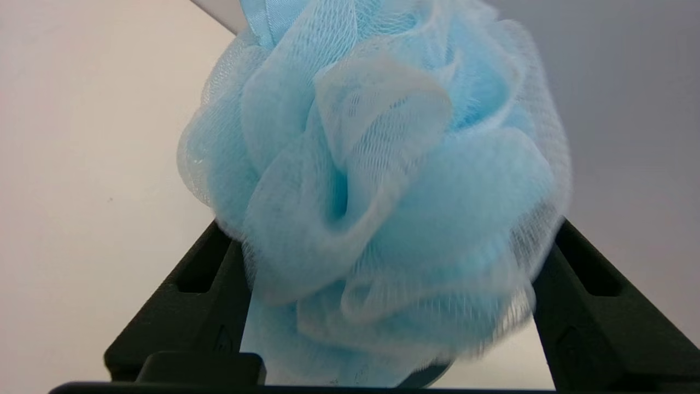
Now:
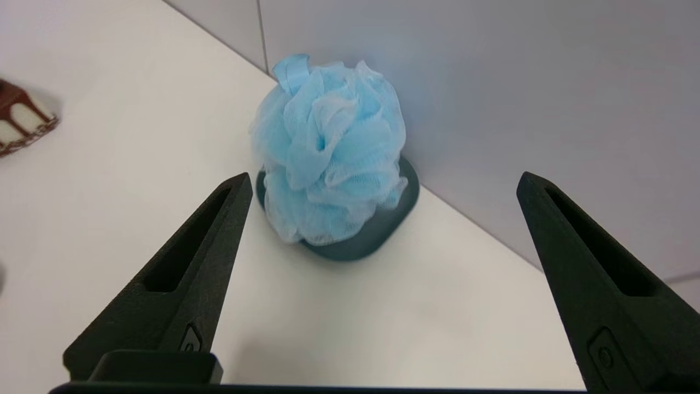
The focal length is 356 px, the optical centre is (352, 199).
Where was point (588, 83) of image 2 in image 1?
out of view
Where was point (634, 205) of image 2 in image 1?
out of view
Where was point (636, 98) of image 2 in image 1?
out of view
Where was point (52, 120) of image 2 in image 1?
out of view
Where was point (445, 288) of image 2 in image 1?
out of view
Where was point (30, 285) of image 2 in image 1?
out of view
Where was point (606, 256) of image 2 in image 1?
on the gripper
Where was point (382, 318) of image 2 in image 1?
out of view
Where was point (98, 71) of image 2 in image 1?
out of view
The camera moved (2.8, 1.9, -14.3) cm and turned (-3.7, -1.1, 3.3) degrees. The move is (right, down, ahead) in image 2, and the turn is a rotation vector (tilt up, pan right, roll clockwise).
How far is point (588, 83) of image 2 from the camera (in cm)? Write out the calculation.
Same point in image 1: out of view, so can't triangulate
Depth by eye ≈ 19.6 cm
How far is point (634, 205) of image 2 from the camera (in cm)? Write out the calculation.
Same point in image 1: out of view, so can't triangulate
Depth by eye ≈ 22.9 cm
